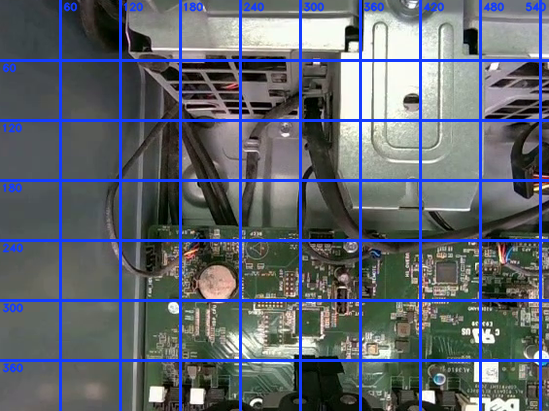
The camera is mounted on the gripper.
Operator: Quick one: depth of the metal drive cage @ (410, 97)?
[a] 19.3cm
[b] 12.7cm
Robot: b
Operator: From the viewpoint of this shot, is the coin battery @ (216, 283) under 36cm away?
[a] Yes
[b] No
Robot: a
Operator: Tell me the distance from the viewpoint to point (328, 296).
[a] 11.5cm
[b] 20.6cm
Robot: b
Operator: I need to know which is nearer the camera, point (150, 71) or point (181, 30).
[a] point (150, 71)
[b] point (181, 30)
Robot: b
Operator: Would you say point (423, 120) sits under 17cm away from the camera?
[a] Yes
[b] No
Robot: a
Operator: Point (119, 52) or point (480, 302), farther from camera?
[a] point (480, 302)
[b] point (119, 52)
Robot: a
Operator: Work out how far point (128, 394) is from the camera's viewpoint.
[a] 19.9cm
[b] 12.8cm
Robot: a
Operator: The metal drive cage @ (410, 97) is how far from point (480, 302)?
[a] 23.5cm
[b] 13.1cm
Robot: b
